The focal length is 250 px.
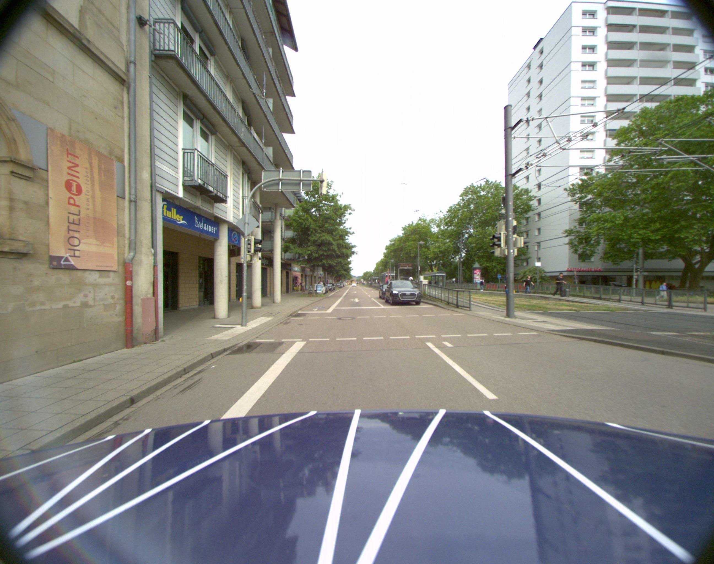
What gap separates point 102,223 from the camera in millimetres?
4779

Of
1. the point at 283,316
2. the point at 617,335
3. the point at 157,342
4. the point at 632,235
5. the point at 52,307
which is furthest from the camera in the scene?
the point at 632,235

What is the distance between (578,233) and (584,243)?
1.93 metres

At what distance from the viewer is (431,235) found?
204 feet

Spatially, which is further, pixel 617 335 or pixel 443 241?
pixel 443 241

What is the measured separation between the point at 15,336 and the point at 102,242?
6.41 ft

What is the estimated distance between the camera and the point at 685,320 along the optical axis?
9.63 metres

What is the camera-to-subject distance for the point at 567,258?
134 feet

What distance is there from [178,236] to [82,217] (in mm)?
9396

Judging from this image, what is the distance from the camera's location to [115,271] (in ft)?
16.6

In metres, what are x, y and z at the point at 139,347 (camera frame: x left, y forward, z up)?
(4.90, 5.60, -1.40)

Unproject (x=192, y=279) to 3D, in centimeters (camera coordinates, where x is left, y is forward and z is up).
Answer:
(917, 1385, 29)

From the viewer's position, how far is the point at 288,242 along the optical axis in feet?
96.9

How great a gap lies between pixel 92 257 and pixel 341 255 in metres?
22.6

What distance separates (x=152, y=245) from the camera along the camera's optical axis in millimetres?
6074

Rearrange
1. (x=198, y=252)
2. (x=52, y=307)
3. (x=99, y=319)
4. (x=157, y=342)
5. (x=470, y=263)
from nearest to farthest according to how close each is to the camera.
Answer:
1. (x=52, y=307)
2. (x=99, y=319)
3. (x=157, y=342)
4. (x=198, y=252)
5. (x=470, y=263)

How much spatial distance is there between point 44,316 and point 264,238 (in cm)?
2340

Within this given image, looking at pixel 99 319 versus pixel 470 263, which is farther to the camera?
pixel 470 263

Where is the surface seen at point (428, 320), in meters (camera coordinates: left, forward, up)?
(-2.91, 10.40, -1.46)

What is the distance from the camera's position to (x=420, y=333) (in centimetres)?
774

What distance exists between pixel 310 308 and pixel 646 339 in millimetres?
13943

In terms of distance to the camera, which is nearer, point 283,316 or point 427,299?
point 283,316

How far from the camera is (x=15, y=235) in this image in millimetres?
3574
